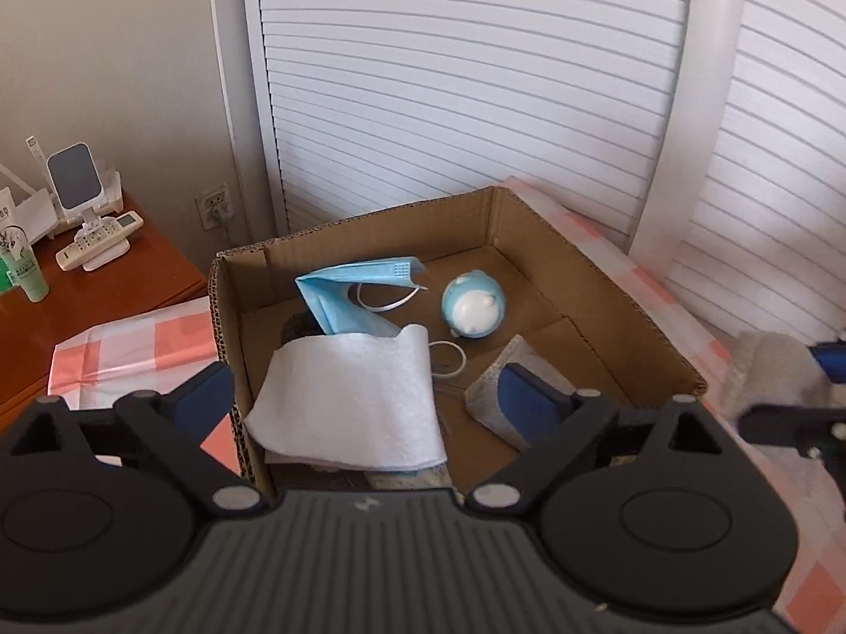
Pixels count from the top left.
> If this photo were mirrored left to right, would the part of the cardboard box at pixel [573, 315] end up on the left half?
yes
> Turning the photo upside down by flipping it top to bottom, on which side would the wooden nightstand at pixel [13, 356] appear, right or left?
left
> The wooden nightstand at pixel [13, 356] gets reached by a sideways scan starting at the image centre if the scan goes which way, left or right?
left
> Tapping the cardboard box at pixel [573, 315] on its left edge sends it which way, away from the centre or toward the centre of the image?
away from the centre
